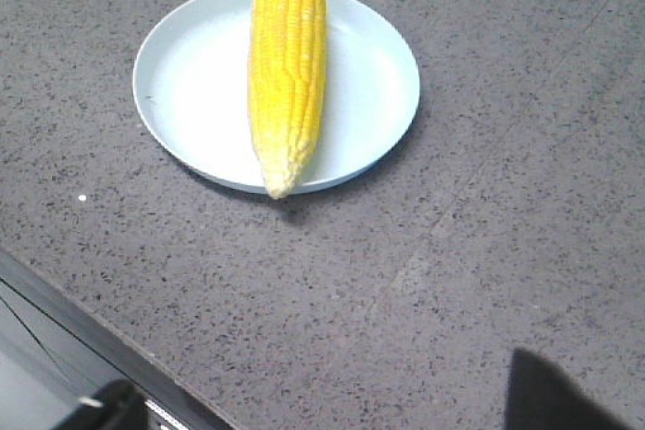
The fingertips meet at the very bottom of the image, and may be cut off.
1. What's the spacing between the jaw tips and the plate seen at <189, 79> (cm)?
34.7
2. For the fingertips to meet the corn seen at <288, 23>, what sideways, vertical and forward/back shift is required (cm)?
left 2.4, up 6.6, forward 30.8
